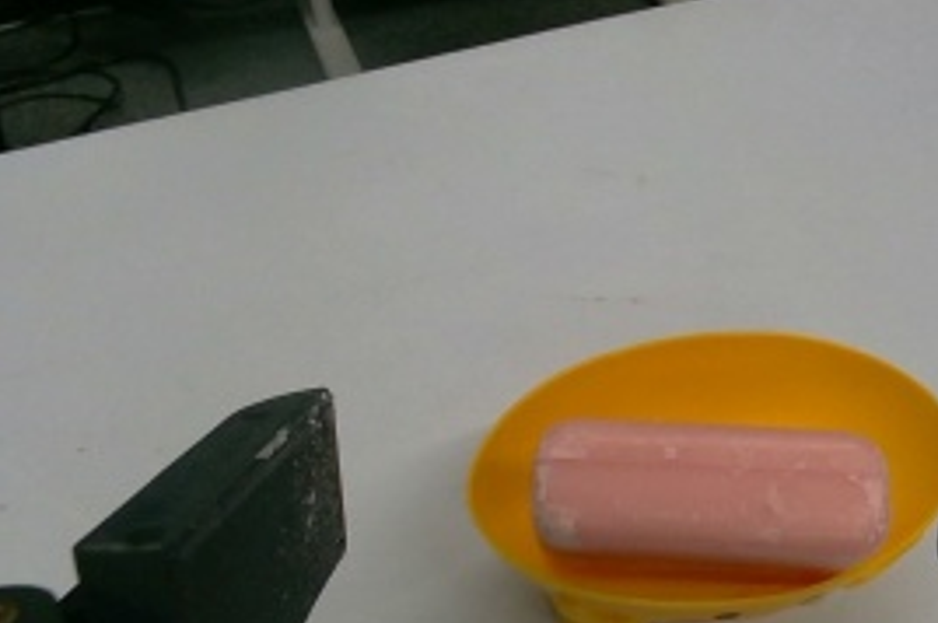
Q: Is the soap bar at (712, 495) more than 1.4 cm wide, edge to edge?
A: yes
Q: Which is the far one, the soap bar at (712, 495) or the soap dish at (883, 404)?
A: The soap dish, it's more distant.
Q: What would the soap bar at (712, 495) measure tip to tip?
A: 0.074 m, roughly.
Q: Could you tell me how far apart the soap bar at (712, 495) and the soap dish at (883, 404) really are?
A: Straight line: 0.074 m.
